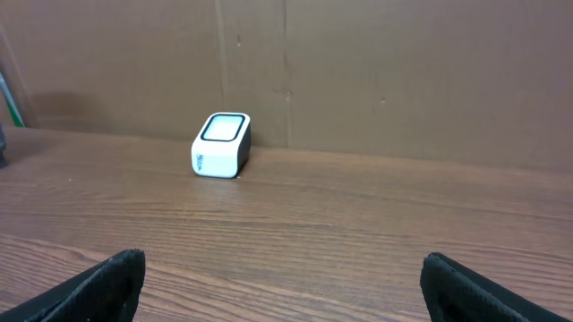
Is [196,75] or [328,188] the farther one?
[196,75]

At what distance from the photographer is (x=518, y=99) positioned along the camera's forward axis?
1.637 feet

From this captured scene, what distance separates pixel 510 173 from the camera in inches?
20.81

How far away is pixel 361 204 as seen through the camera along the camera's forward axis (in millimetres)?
448

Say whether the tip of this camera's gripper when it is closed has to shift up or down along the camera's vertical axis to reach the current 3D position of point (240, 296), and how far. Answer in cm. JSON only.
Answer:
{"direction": "down", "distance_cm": 10.8}

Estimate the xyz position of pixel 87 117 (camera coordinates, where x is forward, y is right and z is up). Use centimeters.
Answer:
(78.4, -53.5, 11.5)

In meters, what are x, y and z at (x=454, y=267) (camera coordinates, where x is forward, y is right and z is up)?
(0.079, 0.047, -0.030)

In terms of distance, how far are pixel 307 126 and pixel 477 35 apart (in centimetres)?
33.7

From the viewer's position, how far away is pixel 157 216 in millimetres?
432

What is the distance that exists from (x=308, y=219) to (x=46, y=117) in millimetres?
853

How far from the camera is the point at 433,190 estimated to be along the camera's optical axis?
0.48 metres

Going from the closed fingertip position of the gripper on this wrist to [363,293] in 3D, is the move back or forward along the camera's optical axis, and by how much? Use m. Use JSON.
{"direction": "forward", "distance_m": 0.206}

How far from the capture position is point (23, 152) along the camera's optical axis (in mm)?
663

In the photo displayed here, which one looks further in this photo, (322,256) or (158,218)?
(158,218)

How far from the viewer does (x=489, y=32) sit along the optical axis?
1.548ft

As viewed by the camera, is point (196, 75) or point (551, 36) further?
point (196, 75)

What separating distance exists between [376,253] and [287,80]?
1.254 feet

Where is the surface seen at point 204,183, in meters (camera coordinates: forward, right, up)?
(0.517, -0.141, -0.043)

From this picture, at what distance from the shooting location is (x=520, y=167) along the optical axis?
54.3 centimetres

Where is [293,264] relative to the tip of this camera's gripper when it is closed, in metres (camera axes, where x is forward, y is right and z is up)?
(0.246, 0.011, -0.088)

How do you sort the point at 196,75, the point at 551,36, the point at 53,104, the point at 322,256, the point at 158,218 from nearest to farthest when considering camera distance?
1. the point at 322,256
2. the point at 158,218
3. the point at 551,36
4. the point at 196,75
5. the point at 53,104

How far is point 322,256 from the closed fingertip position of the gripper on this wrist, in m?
0.27

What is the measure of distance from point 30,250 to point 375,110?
585 mm

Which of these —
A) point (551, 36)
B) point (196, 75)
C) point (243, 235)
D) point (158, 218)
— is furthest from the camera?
point (196, 75)

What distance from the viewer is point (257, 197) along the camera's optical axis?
0.47 meters

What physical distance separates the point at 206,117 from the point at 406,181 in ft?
1.49

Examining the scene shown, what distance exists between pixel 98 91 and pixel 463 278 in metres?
0.87
